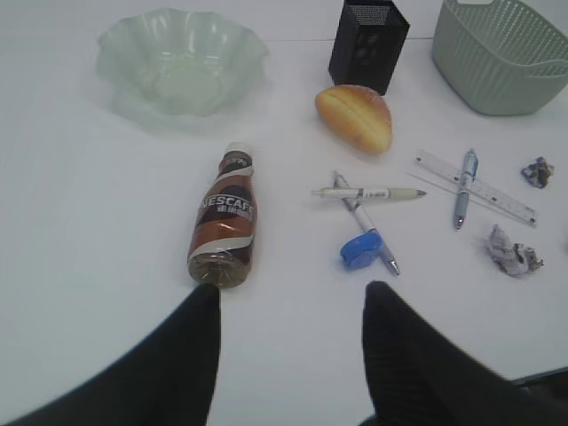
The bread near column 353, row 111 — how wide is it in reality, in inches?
2.7 inches
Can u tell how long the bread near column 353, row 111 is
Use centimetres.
10.5 centimetres
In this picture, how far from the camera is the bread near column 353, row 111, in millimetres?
533 millimetres
